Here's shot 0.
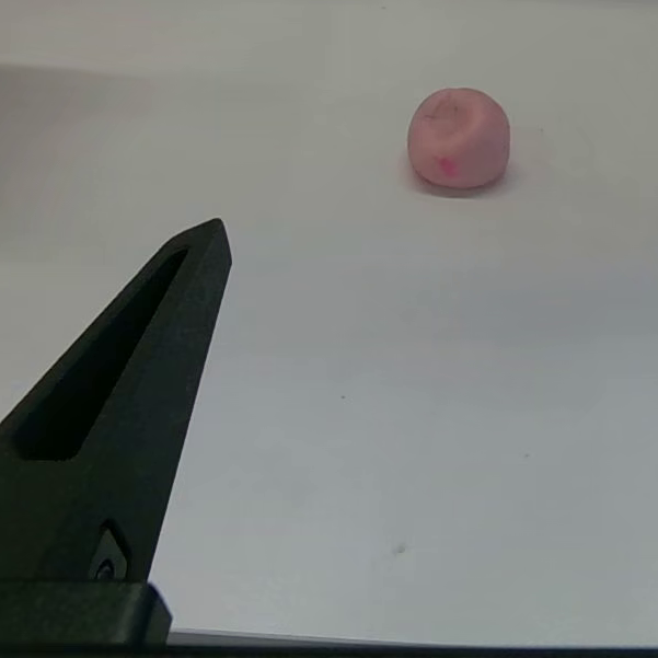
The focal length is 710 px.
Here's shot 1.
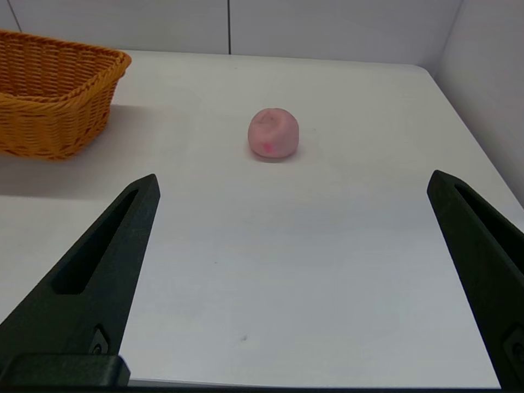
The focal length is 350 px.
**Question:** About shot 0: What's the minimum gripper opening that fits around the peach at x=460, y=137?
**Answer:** 6.0 cm.

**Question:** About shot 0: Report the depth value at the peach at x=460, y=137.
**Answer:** 40.4 cm.

